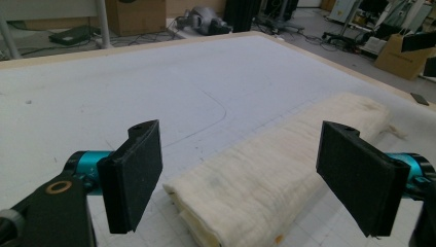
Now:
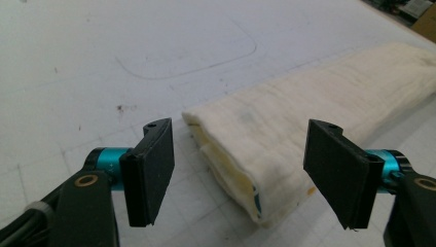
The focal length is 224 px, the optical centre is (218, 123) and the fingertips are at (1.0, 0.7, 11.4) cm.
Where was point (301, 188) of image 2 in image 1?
[263, 238]
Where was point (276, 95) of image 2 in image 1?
[239, 158]
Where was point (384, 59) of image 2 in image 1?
[333, 109]
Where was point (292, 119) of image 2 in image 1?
[253, 179]
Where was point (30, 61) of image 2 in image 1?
[33, 155]
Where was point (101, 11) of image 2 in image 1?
[93, 101]
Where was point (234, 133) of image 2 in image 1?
[205, 198]
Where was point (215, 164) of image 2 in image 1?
[191, 227]
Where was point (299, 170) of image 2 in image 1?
[261, 223]
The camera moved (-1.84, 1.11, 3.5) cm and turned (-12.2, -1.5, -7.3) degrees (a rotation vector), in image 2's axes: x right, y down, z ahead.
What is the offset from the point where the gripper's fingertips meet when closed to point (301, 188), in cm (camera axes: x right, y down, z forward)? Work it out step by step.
In image 1: (263, 238)
Lens distortion: small
With the camera's turn undone = (263, 238) rotated by (12.2, 1.5, 7.3) degrees = (254, 188)
Shift in x = 254 - 301 = -47 px
Pixels from centre = 254 - 218 = 36 px
Depth = (focal length * move right - pixels from centre * move ahead) / shift = (224 * (-1.84) - 36 * 3.5) / (-47) = (-412.16 - 126) / (-47) = -538.16 / (-47) = 11.5 cm
Right of the camera = (x - centre x) * depth / focal length = (301 - 218) * 11.5 / 224 = 4.3 cm
Down from the camera = (y - centre y) * depth / focal length = (188 - 123) * 11.5 / 224 = 3.3 cm
From the fingertips = (right, down, depth) - fingertips = (4.3, 3.3, 11.5) - (1.0, 0.7, 11.4) = (3.3, 2.6, 0.1) cm
If I closed now, would that point be between the fingertips? no
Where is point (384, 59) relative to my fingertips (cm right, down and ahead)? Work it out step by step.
In image 1: (333, 109)
Lens distortion: small
With the camera's turn undone = (333, 109) rotated by (12.2, 1.5, 7.3) degrees = (348, 75)
Shift in x = 348 - 384 = -36 px
Pixels from centre = 348 - 218 = 130 px
Depth = (focal length * move right - pixels from centre * move ahead) / shift = (224 * (-1.84) - 130 * 3.5) / (-36) = (-412.16 - 455) / (-36) = -867.16 / (-36) = 24.1 cm
Right of the camera ~ 18.1 cm
Down from the camera ~ -7.0 cm
From the fingertips = (right, down, depth) - fingertips = (18.1, -7.0, 24.1) - (1.0, 0.7, 11.4) = (17.1, -7.7, 12.7) cm
If I closed now, would that point be between the fingertips? no
